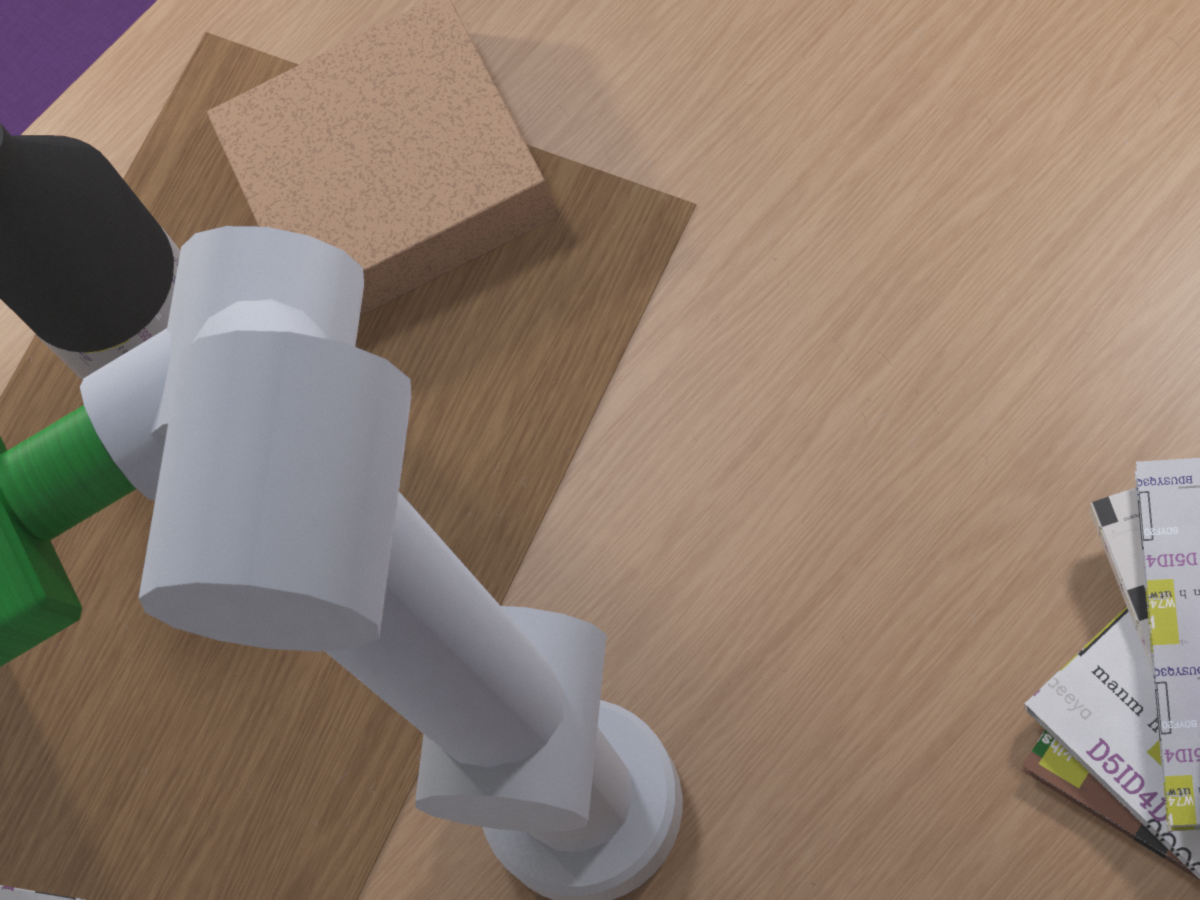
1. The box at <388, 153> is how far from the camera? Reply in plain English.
Looks like 137 centimeters.
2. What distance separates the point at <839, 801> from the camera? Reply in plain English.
It's 124 centimeters away.
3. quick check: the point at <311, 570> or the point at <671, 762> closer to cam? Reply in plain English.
The point at <311, 570> is closer.
